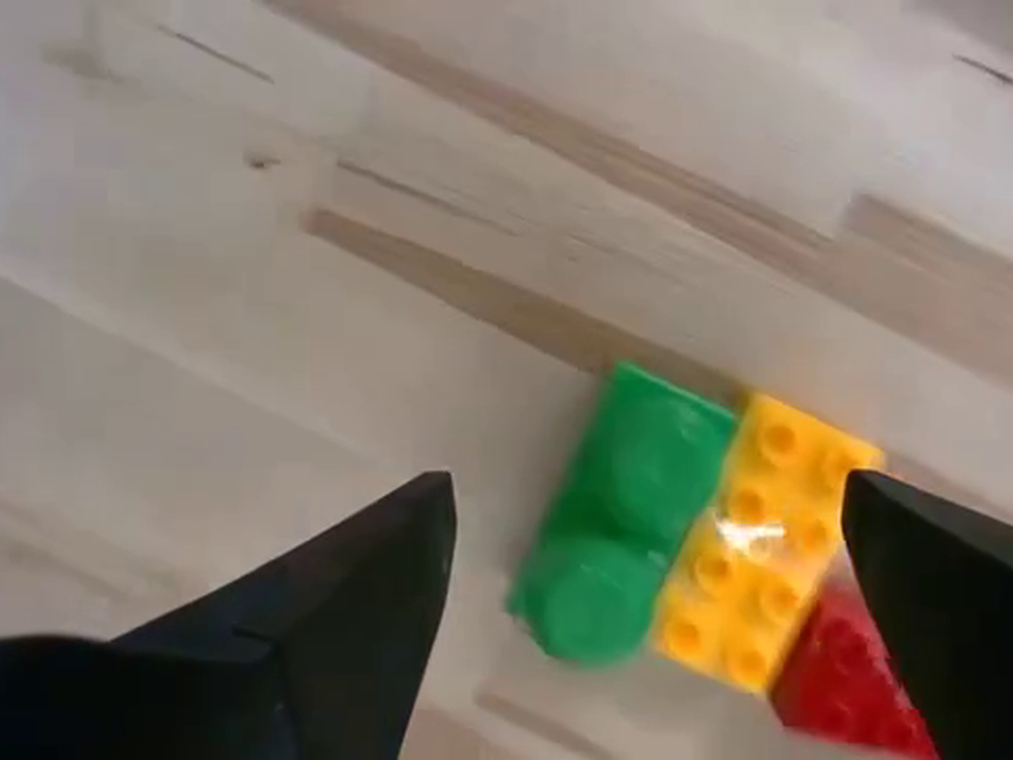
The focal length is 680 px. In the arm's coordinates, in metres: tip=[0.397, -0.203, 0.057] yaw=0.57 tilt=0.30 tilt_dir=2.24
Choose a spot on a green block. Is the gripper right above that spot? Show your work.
Green block: at (613, 537)
Where the gripper would land: (649, 466)
Gap right in the picture ≈ -0.007 m
Gap up in the picture ≈ -0.015 m
Picture right, in the arm's axes = (cos(yaw), sin(yaw)) = (cos(0.57), sin(0.57)) = (0.842, 0.540)
Picture up, in the arm's axes = (-sin(yaw), cos(yaw)) = (-0.540, 0.842)
Move = gap right · picture right + gap up · picture up = -0.007 · (0.842, 0.540) + (-0.015) · (-0.540, 0.842) = (0.002, -0.016) m
Target = tip + move = (0.397, -0.203) + (0.002, -0.016) = (0.399, -0.219) m
Distance to move = √(0.002² + (-0.016)²) = 0.016 m
Lined up (within 0.02 m)? 0.016 < 0.02, so yes
